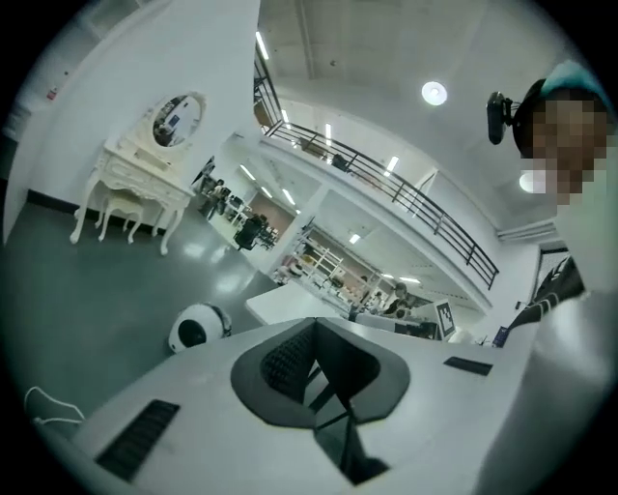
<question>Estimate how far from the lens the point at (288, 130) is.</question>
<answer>367.5 cm</answer>
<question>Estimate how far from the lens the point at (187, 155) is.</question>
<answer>116.8 cm</answer>
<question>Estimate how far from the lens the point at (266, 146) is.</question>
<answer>340.8 cm</answer>
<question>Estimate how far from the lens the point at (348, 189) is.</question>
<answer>301.1 cm</answer>
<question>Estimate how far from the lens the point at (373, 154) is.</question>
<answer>504.8 cm</answer>
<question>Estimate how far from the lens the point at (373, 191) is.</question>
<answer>284.6 cm</answer>
